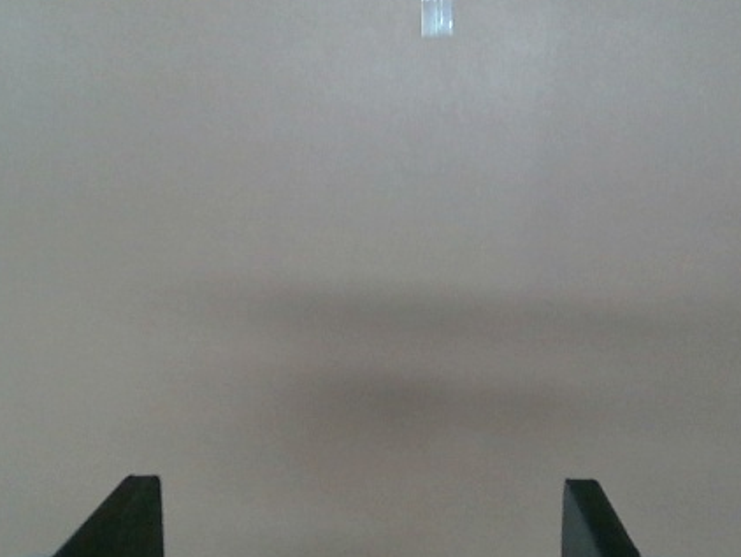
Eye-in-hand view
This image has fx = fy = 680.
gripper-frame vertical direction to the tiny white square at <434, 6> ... up
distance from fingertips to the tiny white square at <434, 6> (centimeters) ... 44
